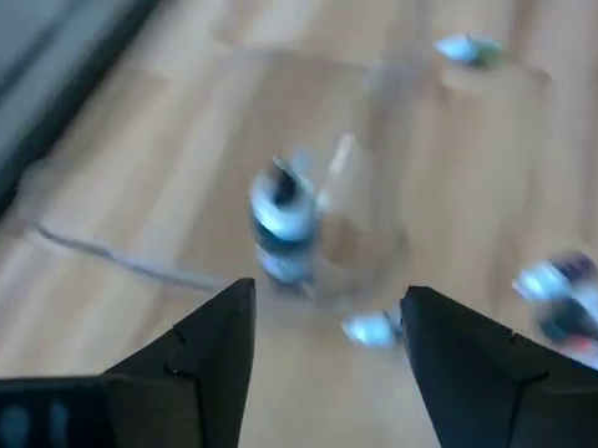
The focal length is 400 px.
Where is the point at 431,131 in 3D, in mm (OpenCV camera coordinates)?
(106, -74, 323)

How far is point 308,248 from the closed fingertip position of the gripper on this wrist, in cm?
9.5

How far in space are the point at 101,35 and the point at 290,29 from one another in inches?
6.66

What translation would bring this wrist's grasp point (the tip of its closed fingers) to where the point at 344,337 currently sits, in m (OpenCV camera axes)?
(0.019, 0.052, 0.146)

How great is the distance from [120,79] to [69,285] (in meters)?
0.18

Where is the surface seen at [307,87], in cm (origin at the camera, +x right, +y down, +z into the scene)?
(0.7, -11.6, 34.3)

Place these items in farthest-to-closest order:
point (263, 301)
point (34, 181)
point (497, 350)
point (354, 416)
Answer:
point (34, 181) > point (263, 301) > point (354, 416) > point (497, 350)

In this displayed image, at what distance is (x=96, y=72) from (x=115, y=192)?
0.12 meters

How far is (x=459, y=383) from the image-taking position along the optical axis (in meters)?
0.08

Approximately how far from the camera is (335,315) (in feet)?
0.86

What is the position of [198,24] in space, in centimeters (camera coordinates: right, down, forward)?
(-9.4, -18.8, 37.7)

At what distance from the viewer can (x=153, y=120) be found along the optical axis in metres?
0.33

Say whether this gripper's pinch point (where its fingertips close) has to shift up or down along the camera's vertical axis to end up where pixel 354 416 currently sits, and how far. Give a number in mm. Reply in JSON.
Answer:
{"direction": "down", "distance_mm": 93}

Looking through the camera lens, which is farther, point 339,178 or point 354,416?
point 339,178

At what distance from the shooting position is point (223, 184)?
0.30 metres

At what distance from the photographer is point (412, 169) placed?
12.13 inches

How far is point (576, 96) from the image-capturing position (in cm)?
33.7

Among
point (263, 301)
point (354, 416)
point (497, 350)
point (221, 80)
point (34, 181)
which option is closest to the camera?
point (497, 350)

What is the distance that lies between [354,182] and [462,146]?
0.304ft

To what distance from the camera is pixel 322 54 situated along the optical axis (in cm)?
36.0

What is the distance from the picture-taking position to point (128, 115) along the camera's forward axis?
332 mm

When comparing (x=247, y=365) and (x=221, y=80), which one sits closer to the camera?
(x=247, y=365)

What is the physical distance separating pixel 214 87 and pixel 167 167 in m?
0.09

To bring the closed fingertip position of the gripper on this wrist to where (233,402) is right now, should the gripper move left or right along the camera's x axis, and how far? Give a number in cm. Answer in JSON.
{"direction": "left", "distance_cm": 2.2}

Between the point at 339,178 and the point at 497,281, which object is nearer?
the point at 497,281

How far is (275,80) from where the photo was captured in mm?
347

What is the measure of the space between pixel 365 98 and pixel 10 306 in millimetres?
304
